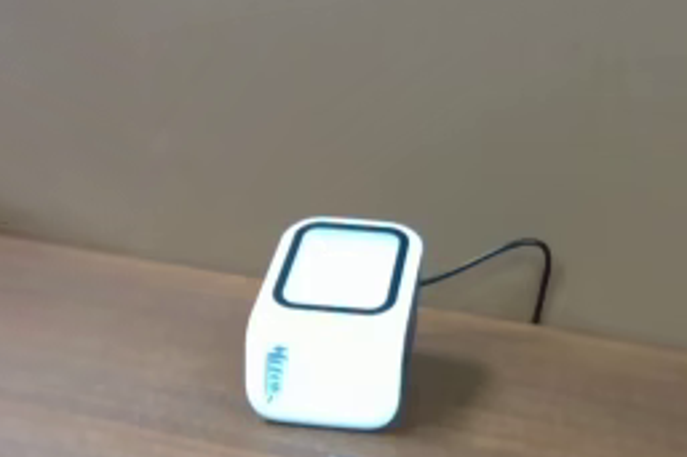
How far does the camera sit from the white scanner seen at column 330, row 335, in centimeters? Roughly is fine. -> Approximately 48 cm.
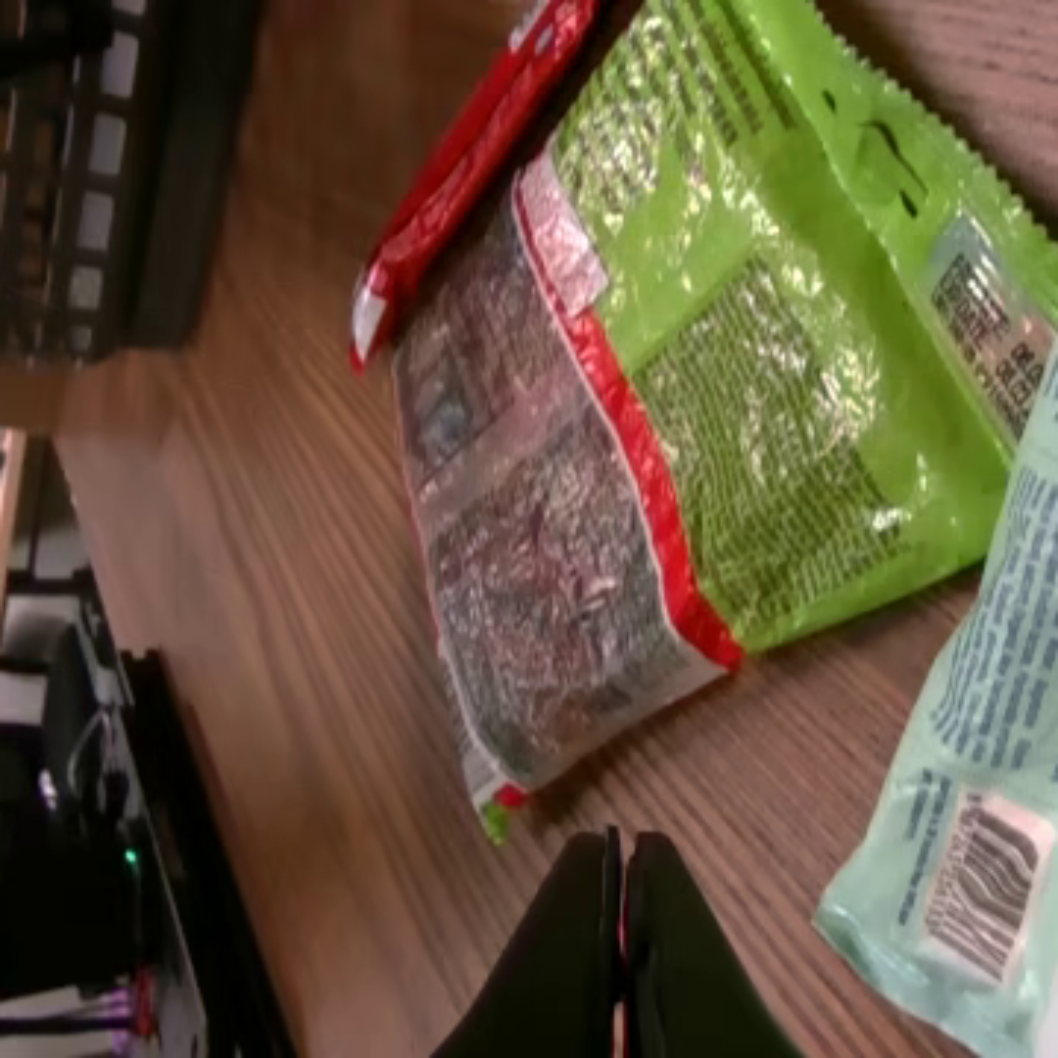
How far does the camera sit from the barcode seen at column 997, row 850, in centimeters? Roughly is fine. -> Approximately 12 cm.
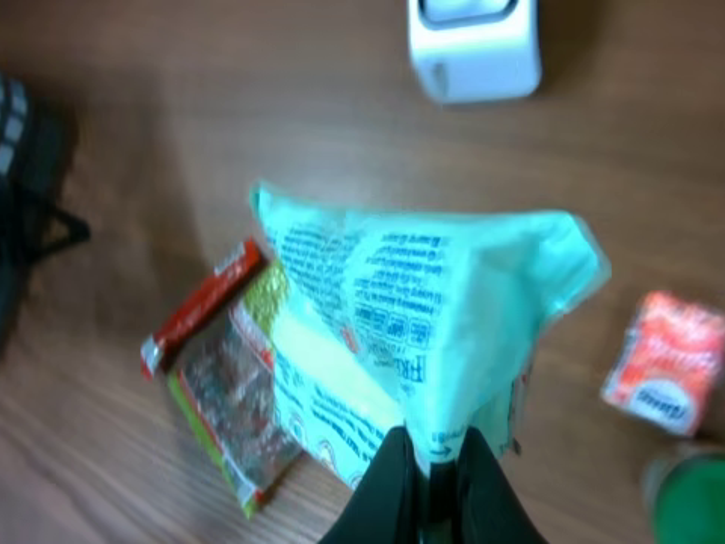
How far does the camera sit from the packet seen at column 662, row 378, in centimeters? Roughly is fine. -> Approximately 28 cm.
